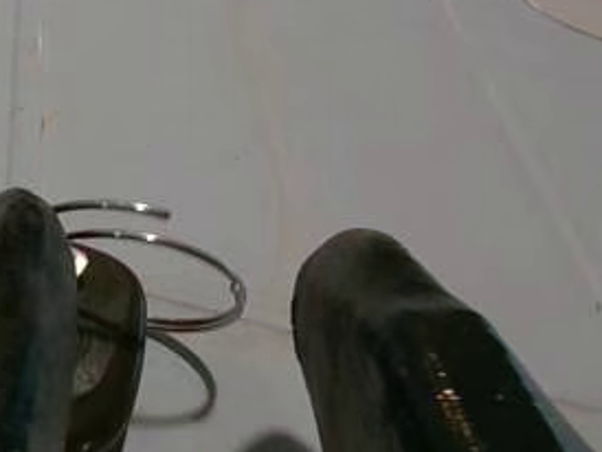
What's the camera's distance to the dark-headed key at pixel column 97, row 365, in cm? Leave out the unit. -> 11.9
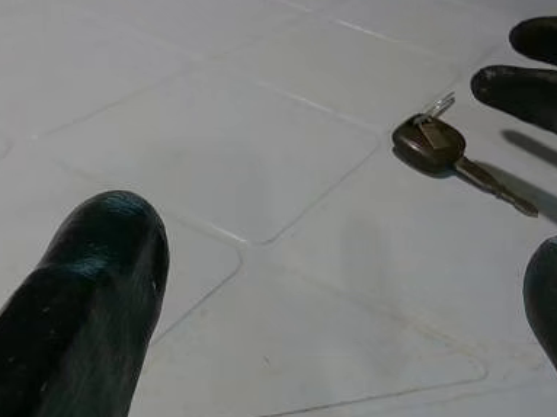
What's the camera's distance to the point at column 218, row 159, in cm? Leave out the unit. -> 26.3
